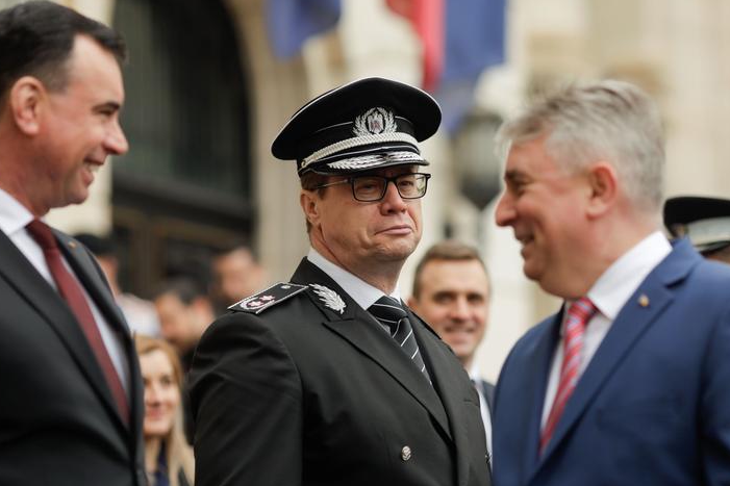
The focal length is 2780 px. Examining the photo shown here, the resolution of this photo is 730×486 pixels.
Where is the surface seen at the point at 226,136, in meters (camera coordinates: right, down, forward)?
(-1.18, -0.91, 23.76)

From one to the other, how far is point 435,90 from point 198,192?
2.13 m

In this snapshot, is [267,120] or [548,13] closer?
[267,120]

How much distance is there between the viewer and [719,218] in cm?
993

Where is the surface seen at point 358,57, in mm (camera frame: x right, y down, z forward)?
(-54, -1592, 23911)

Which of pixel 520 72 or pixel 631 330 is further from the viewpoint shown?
pixel 520 72

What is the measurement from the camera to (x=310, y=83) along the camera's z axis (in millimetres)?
23455

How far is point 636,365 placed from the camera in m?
5.88

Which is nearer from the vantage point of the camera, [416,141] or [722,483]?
[722,483]

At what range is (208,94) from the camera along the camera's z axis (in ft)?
76.7

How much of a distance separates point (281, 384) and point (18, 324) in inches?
40.1

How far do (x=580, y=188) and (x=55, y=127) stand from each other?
51.7 inches

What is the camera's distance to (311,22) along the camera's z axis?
818 inches

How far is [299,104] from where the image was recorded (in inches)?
933

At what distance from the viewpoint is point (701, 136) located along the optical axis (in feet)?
147

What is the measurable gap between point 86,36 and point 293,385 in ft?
3.33

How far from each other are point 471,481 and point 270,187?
16.5 m

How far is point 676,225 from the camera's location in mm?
10248

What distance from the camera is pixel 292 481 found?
684cm

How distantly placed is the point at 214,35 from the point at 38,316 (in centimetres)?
1727

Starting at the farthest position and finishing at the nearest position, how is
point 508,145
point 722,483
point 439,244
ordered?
1. point 439,244
2. point 508,145
3. point 722,483

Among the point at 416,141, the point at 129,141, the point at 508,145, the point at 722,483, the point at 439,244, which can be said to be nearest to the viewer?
the point at 722,483

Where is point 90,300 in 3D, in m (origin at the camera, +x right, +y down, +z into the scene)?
(-0.68, 0.14, 6.91)
